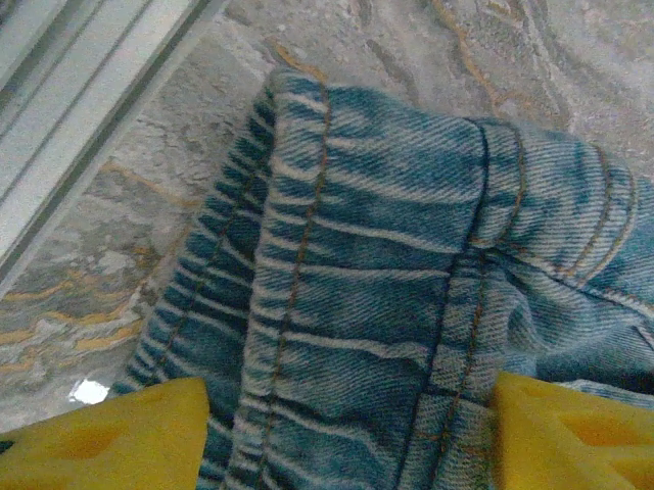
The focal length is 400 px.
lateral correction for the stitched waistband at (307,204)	Left by 0.7 cm
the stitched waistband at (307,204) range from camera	8.4 cm
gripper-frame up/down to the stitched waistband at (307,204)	Up by 4.3 cm
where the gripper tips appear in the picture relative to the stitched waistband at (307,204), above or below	Below
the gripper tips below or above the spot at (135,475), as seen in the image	Above
